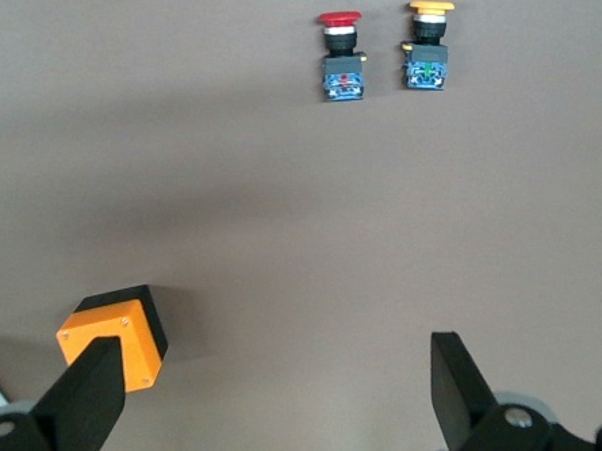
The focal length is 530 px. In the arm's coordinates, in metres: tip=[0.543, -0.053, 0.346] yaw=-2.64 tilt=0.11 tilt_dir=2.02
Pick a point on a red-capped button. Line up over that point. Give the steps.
Red-capped button: pixel (341, 54)
Where the gripper would land: (298, 134)
Gap right in the picture ≈ 0.040 m
Gap up in the picture ≈ 0.076 m
Picture right, in the arm's axes = (cos(yaw), sin(yaw)) = (cos(-2.64), sin(-2.64)) = (-0.877, -0.481)
Picture up, in the arm's axes = (-sin(yaw), cos(yaw)) = (0.481, -0.877)
Move = gap right × picture right + gap up × picture up = 0.040 × (-0.877, -0.481) + 0.076 × (0.481, -0.877) = (0.001, -0.086) m
Target = tip + move = (0.543, -0.053) + (0.001, -0.086) = (0.544, -0.139) m
Distance to move = √(0.001² + (-0.086)²) = 0.086 m
Lined up before moving (within 0.02 m)? 0.086 ≥ 0.02, so no
